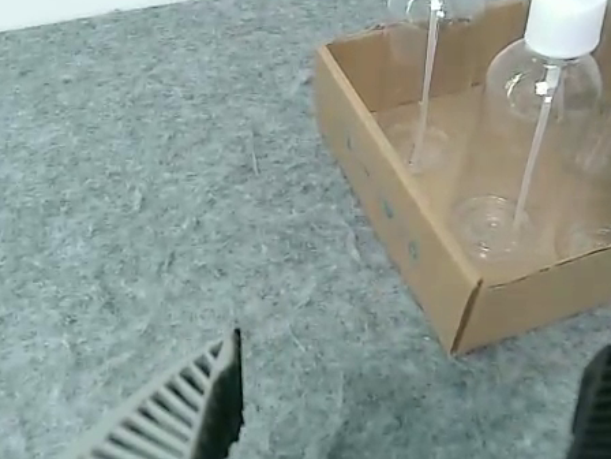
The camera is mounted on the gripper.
The depth of pixel (313, 144) is 32.7 cm.
Looking at pixel (514, 114) and pixel (173, 104), the one further back is pixel (173, 104).
Between pixel (491, 51) and pixel (607, 295), the greater distance from the camera belongs to pixel (491, 51).
The distance from the camera to pixel (497, 208) is 29.3 cm.
